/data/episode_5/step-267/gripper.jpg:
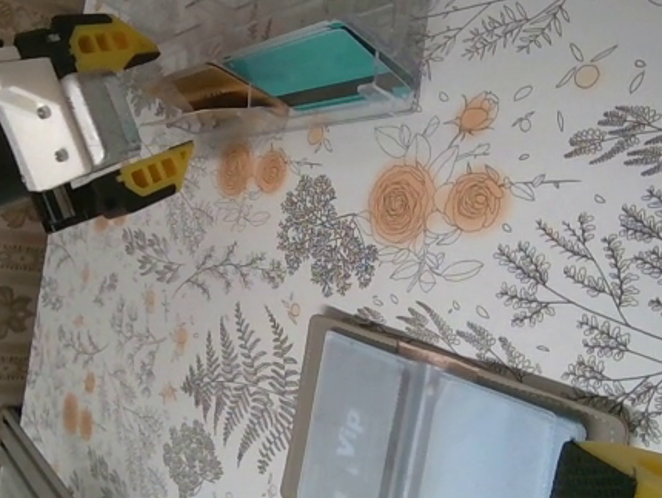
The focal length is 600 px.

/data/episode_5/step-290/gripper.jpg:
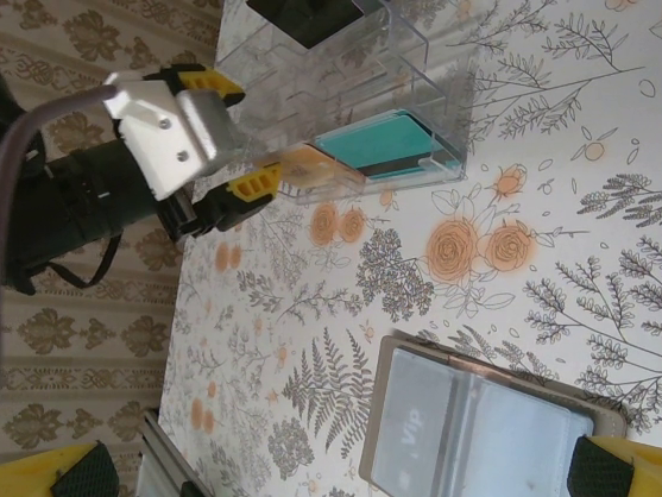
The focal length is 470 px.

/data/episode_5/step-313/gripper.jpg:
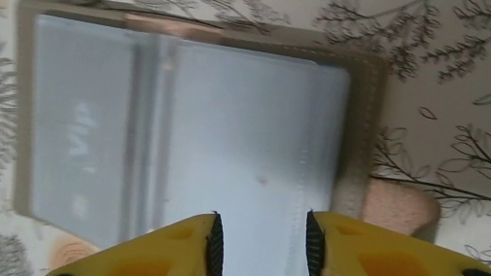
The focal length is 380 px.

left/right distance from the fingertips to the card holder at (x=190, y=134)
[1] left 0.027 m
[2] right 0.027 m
[1] left 0.027 m
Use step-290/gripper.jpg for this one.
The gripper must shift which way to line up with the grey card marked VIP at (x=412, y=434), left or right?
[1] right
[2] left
[1] right
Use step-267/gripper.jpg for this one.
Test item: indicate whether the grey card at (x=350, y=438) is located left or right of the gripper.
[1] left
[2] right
[2] right
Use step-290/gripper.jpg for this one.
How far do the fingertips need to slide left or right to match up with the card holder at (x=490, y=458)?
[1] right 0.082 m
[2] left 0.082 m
[1] right 0.082 m
